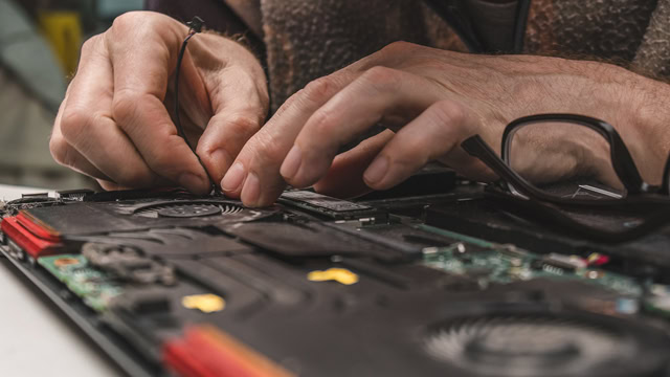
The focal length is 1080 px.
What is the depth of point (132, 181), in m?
0.470
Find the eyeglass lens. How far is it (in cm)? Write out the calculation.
Pixel: (563, 160)
Edges: (508, 138), (622, 184)
Size in the image = √((622 − 508)² + (184 − 138)²) = 123 px
Actual size ≈ 4.9 cm
Distance = focal length × actual size ÷ size in the image = 1080 × 4.9 ÷ 123 = 43.0 cm
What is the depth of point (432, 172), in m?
0.454
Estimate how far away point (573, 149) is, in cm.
43.1
